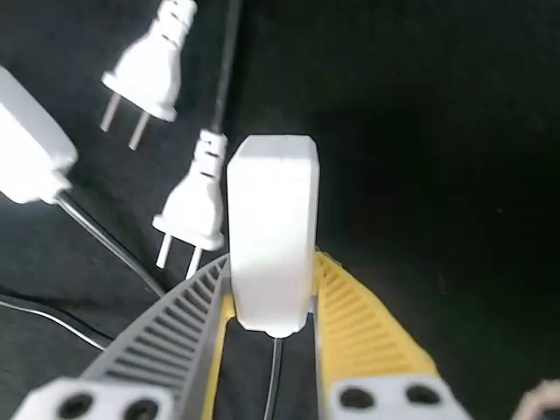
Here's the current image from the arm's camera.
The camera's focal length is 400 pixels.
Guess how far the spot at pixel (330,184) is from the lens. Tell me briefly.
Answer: That's 5 inches.
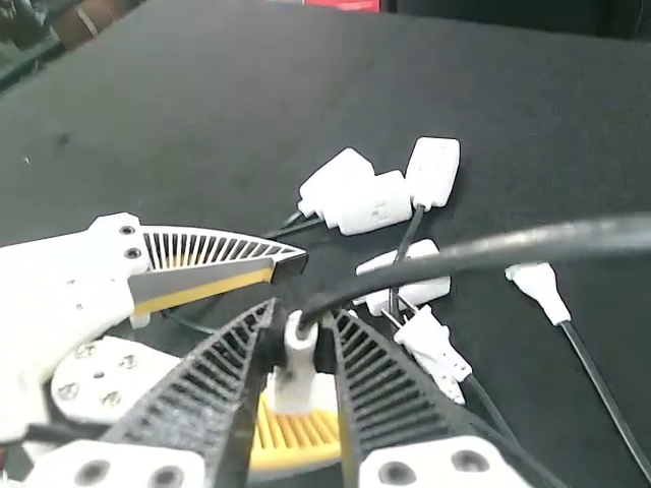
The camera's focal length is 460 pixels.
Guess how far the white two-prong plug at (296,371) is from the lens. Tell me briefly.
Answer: That's 5 inches.
